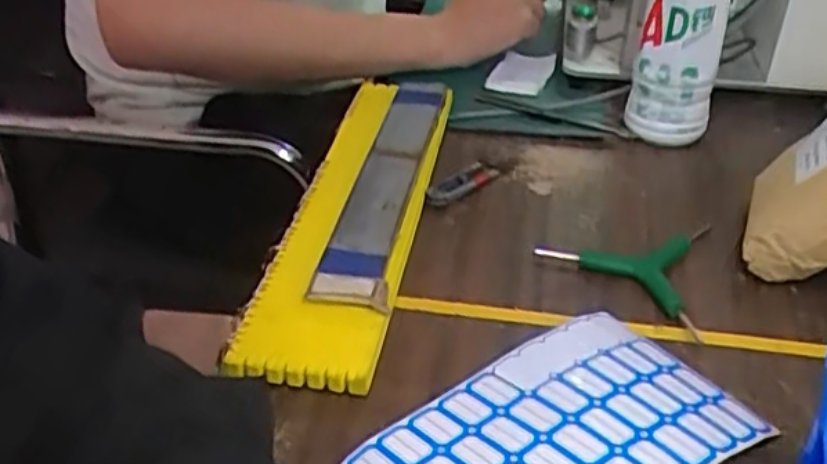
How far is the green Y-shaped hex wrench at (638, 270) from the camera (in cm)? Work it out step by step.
Opposite edges: (532, 250), (688, 250)
Physical span across the line of sight ≈ 10.0 cm
Apparent span = 688 - 532 = 156 px
Focal length ≈ 810 px
Distance = focal length * physical span / apparent span = 810 * 10.0 / 156 = 51.9 cm
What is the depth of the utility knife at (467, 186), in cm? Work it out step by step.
Opposite edges: (427, 203), (495, 167)
Physical span across the line of sight ≈ 5.8 cm
Apparent span = sqrt((495 - 427)^2 + (203 - 167)^2) = 77 px
Distance = focal length * physical span / apparent span = 810 * 5.8 / 77 = 61.0 cm
